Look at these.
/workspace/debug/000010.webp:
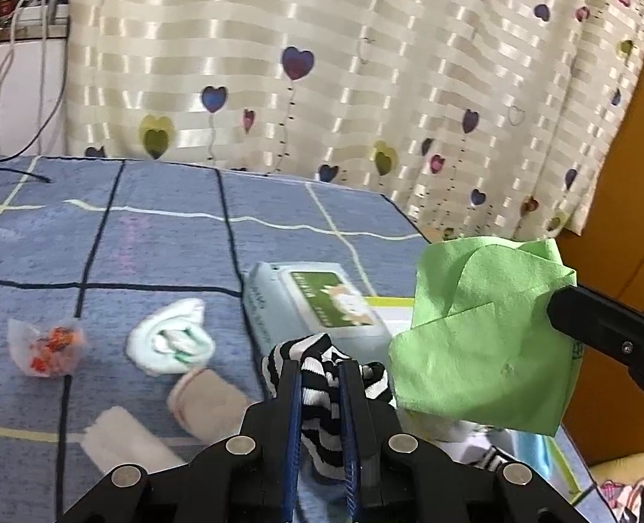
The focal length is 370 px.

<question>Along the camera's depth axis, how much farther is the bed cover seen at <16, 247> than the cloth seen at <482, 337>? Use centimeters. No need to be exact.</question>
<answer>~16 cm.</answer>
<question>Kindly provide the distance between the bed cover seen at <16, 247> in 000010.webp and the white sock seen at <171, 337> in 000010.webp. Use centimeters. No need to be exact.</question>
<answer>~25 cm.</answer>
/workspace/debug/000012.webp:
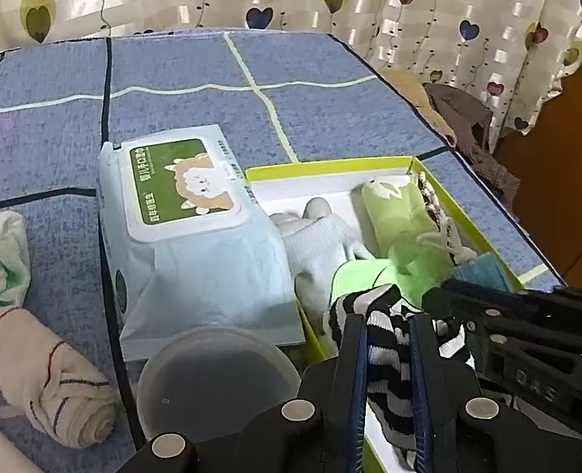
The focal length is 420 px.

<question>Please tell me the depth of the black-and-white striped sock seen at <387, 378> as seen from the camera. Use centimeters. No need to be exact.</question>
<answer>~12 cm.</answer>
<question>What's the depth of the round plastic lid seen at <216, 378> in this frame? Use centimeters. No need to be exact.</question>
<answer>~17 cm.</answer>
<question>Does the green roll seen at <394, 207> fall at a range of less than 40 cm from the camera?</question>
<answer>Yep.</answer>
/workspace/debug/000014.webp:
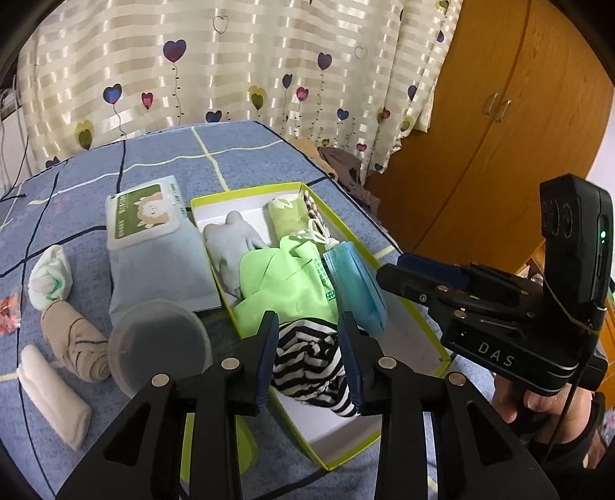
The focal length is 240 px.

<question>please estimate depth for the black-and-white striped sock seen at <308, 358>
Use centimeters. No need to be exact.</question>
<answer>~14 cm.</answer>
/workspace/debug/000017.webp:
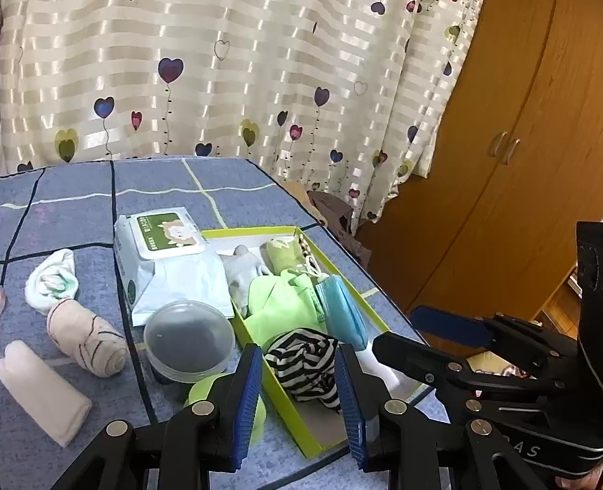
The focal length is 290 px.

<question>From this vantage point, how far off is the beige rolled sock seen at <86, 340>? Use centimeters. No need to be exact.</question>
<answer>~17 cm.</answer>
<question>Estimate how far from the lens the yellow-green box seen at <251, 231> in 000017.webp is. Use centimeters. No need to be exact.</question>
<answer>~39 cm.</answer>
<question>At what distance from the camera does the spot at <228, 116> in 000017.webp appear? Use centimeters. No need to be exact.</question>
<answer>~69 cm.</answer>
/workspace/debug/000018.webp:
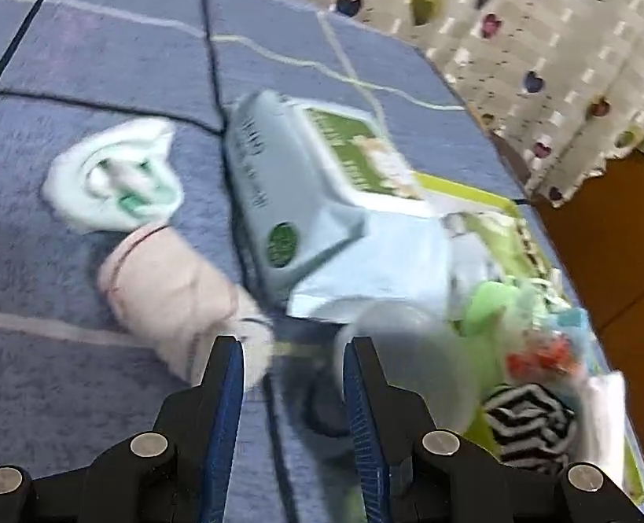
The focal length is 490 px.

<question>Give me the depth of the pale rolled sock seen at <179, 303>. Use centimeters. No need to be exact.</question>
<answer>~19 cm.</answer>
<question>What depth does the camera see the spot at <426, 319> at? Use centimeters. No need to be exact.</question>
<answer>~22 cm.</answer>
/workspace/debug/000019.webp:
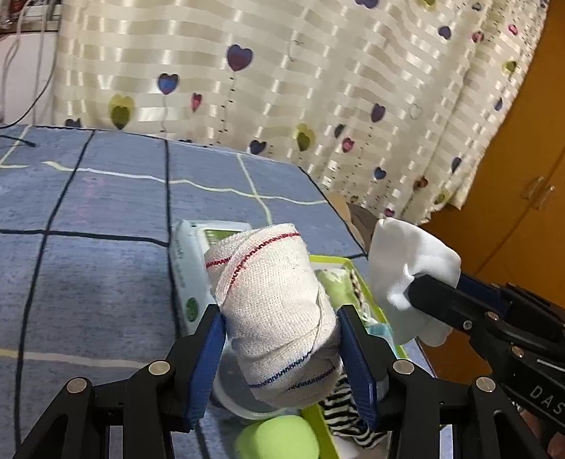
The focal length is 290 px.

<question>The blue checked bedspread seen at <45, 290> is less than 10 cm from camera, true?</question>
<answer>Nope.</answer>
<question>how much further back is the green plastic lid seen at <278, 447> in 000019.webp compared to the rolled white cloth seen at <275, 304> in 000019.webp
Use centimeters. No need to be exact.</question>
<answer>~6 cm.</answer>
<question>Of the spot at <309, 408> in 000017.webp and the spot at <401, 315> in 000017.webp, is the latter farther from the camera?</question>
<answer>Yep.</answer>
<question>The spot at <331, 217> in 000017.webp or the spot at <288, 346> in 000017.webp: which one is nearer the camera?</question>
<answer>The spot at <288, 346> in 000017.webp.</answer>
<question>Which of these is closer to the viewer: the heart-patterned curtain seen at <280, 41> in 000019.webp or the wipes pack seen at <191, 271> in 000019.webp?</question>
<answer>The wipes pack.</answer>
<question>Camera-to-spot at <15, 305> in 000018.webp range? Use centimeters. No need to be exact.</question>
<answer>~18 cm.</answer>
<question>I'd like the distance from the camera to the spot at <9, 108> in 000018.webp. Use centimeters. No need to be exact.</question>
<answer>~24 cm.</answer>
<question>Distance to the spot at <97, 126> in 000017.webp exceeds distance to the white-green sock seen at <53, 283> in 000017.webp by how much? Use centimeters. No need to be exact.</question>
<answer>~27 cm.</answer>
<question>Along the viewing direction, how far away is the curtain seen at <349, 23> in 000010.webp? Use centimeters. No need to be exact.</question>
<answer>~57 cm.</answer>
